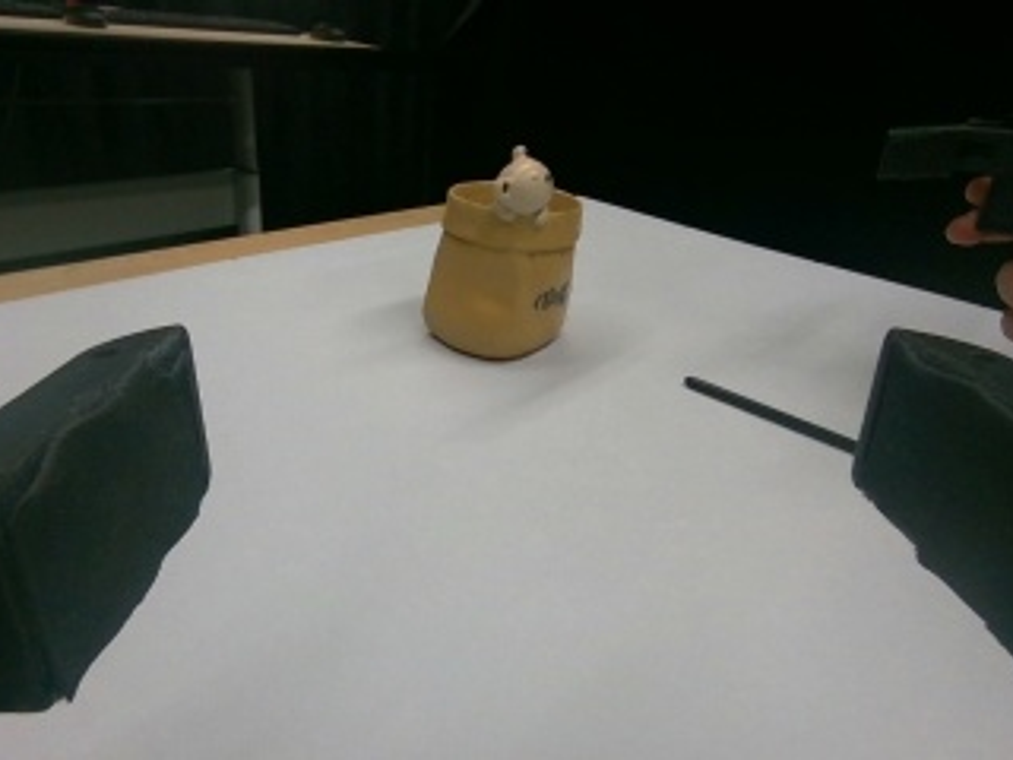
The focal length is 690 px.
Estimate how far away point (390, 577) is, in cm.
21.8
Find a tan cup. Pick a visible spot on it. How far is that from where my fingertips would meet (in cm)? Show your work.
Where the fingertips would meet: at (545, 392), depth ~ 11.2 cm
Tan cup: at (501, 280), depth ~ 34.6 cm
Forward = object depth - fingertip depth = 34.6 - 11.2 = 23.4 cm
Right of the fingertips ~ -0.1 cm
Down from the fingertips ~ -5.2 cm
Straight-line distance = sqrt(forward**2 + right**2 + down**2) = sqrt(23.4**2 + (-0.1)**2 + (-5.2)**2) = 24.0 cm
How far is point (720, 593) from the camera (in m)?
0.227
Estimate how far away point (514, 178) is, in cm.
31.8
